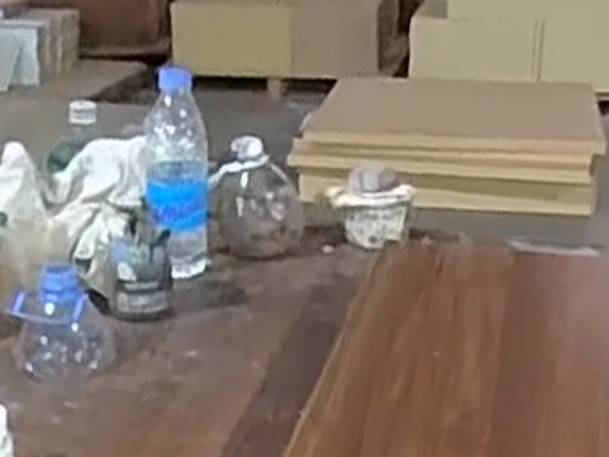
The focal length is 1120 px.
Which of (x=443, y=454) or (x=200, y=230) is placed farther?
(x=200, y=230)

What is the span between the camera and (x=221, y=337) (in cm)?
97.7

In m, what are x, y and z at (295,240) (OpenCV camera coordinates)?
(-0.010, 0.013, 1.187)

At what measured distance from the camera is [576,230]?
2.124 meters

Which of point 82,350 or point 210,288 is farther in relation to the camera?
point 210,288

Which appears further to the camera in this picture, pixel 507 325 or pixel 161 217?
pixel 161 217

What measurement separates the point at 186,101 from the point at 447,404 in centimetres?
46.8

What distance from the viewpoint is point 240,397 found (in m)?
0.890

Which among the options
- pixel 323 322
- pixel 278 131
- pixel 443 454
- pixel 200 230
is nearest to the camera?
pixel 443 454

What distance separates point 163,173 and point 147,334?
173mm

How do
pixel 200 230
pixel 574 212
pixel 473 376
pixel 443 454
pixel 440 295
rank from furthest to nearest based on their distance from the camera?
1. pixel 574 212
2. pixel 200 230
3. pixel 440 295
4. pixel 473 376
5. pixel 443 454

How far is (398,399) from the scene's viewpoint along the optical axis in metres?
0.762

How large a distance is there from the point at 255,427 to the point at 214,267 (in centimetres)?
31.8

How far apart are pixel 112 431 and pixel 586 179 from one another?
4.666 feet

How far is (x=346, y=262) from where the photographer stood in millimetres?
1187

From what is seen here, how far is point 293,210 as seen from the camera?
1181mm

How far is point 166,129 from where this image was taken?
3.649 ft

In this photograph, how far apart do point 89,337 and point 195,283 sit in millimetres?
195

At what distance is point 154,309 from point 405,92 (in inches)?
47.90

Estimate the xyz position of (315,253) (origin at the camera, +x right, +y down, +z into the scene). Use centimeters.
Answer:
(1.1, 2.6, 119.3)

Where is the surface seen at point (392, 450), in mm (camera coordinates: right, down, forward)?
(56, 142, 713)

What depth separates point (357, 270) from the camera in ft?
3.860

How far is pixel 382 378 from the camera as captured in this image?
2.548 feet
